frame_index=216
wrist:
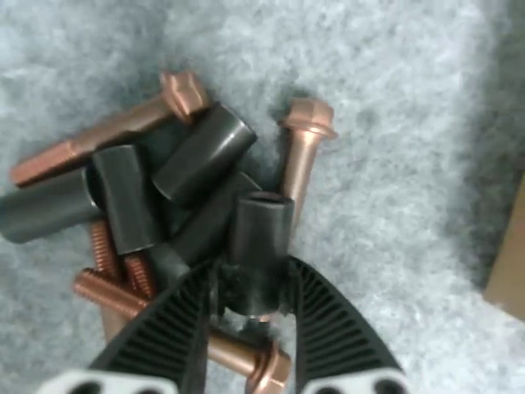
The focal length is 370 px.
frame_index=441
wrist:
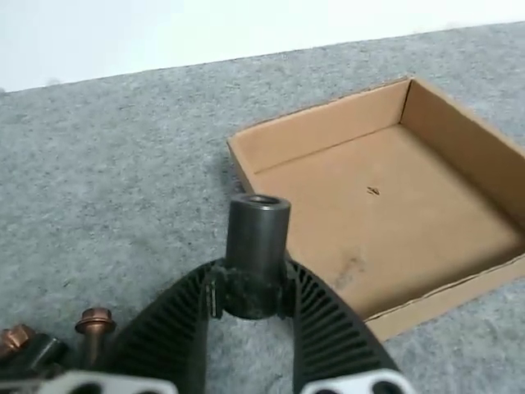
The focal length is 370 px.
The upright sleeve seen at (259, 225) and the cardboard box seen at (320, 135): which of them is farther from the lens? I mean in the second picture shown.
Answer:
The cardboard box.
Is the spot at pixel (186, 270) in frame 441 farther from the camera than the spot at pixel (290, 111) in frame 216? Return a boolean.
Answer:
True
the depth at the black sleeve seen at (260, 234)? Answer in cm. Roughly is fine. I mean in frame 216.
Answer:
Approximately 11 cm.
